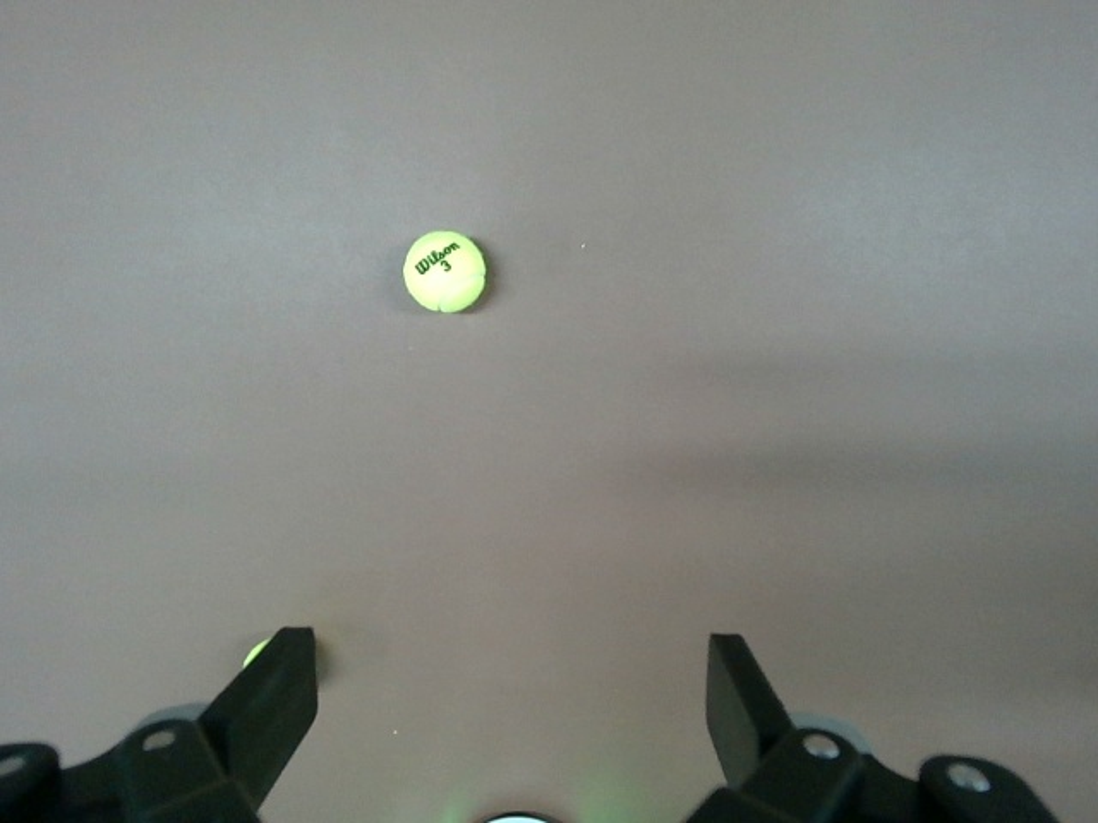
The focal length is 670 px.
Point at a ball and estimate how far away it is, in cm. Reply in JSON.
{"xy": [443, 264], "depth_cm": 54.3}
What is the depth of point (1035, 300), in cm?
60.4
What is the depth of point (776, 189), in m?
0.588
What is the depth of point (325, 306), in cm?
61.1
